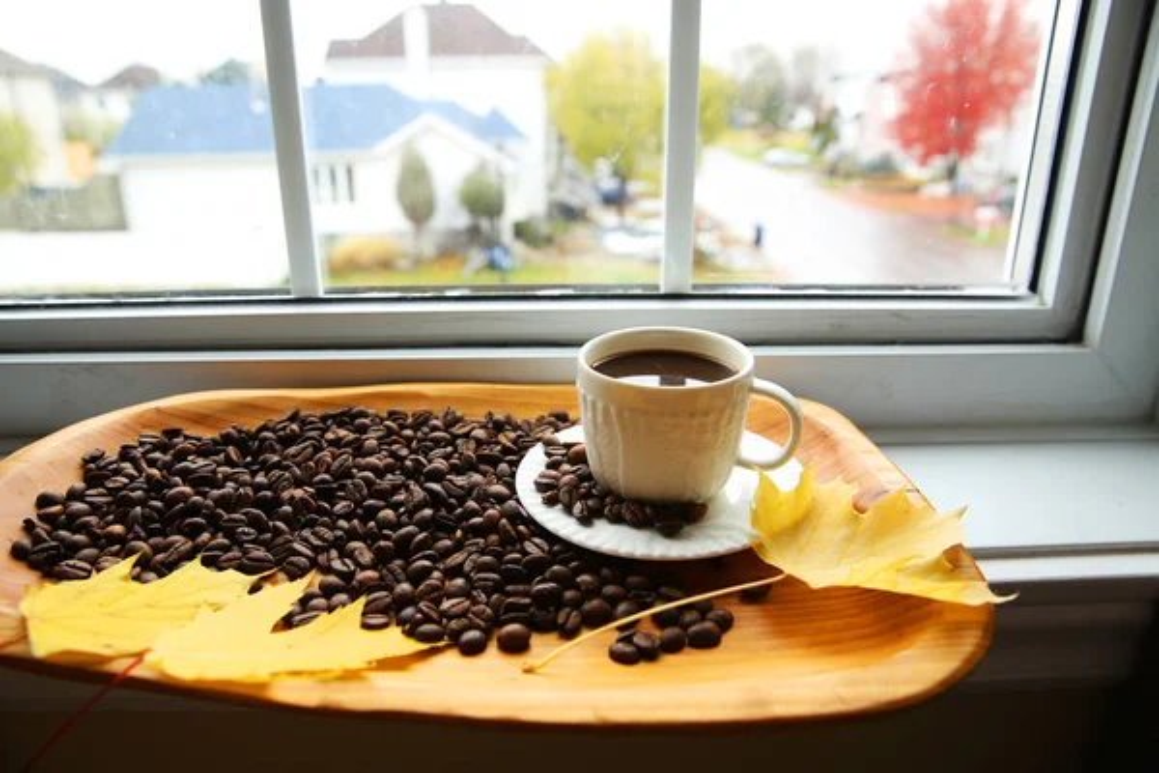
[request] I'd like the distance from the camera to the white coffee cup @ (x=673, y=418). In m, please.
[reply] 0.506 m
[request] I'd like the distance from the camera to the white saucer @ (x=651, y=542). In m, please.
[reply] 0.508 m
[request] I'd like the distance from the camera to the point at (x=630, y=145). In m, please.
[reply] 0.674 m
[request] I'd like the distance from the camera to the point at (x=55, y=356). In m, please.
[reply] 0.677 m
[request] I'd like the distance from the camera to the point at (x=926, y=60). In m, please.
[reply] 0.652 m
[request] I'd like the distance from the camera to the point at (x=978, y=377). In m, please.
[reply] 0.679 m
